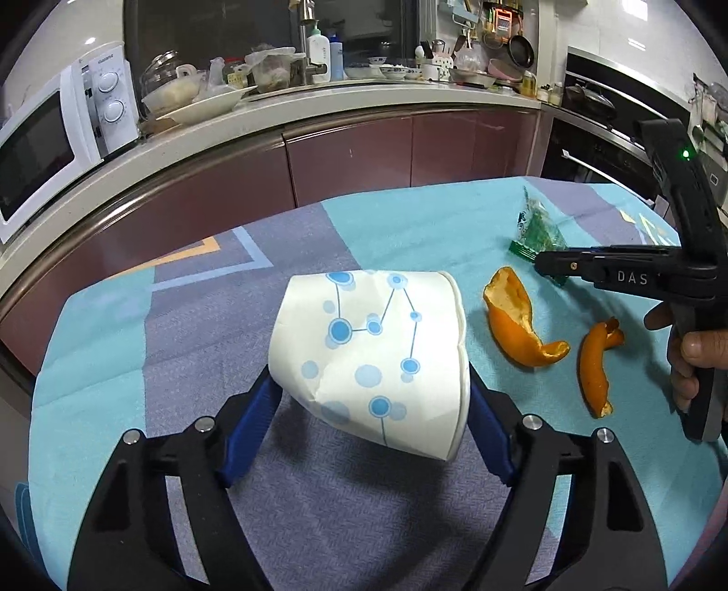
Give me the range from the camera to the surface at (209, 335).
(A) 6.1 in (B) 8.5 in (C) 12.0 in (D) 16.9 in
A

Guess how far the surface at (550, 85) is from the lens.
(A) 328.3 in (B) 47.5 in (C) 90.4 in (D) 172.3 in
B

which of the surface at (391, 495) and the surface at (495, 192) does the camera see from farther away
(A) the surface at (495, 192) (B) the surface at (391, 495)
A

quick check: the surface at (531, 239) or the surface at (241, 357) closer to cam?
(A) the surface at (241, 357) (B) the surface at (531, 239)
A

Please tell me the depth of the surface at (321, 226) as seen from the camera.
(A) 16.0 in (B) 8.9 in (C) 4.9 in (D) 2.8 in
B

